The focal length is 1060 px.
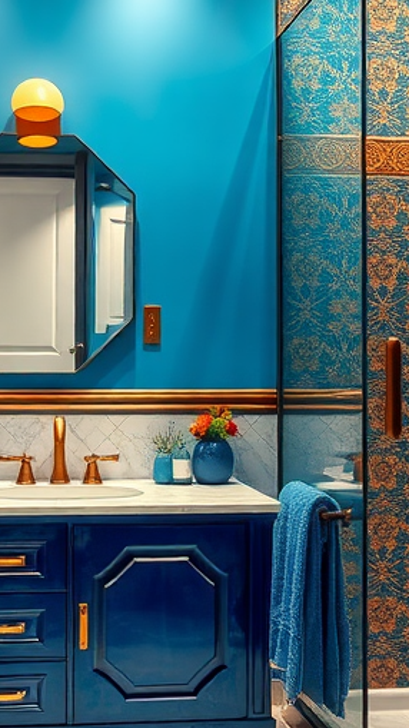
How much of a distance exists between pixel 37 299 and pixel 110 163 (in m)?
0.50

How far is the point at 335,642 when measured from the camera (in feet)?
8.98

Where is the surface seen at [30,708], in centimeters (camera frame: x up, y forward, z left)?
(-92, 278, 46)

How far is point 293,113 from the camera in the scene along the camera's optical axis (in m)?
3.36

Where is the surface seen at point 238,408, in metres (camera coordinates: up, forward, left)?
(-0.15, 3.48, -0.11)

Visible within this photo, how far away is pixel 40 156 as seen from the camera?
338cm

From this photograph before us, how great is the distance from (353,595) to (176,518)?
52 centimetres

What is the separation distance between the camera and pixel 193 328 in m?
3.47

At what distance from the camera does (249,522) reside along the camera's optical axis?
2.90 metres

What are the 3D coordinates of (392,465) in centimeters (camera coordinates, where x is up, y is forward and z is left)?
(-32, 330, -58)

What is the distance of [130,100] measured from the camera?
11.3ft

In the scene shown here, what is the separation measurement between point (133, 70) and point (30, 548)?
1598 millimetres

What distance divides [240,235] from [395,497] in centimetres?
98

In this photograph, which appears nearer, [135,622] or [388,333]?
[135,622]

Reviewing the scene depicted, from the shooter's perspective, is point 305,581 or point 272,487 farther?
point 272,487

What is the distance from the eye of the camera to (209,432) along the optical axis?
3274mm

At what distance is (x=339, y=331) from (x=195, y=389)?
0.76m

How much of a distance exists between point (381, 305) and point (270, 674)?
3.89 feet

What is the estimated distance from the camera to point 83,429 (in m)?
3.40

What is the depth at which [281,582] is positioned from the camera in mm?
2877
